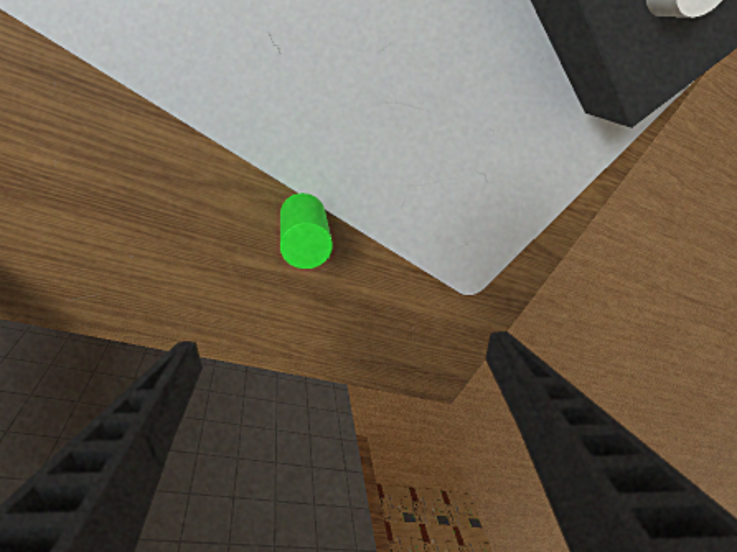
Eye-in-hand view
camera-to-point at column 655, row 435 distance:
199 cm.
the cylinder at pixel column 304, row 231 to the point at column 474, row 353 dist:
18 cm.
point-to-point distance the point at column 366, row 244–the point at column 444, row 537:
190 cm.
depth to the point at column 193, row 157:
19 cm.
the point at column 640, row 313/the cylinder at pixel column 304, row 231 farther from lens:
The point at column 640, row 313.
measured depth of the point at column 366, row 244:
24 cm.
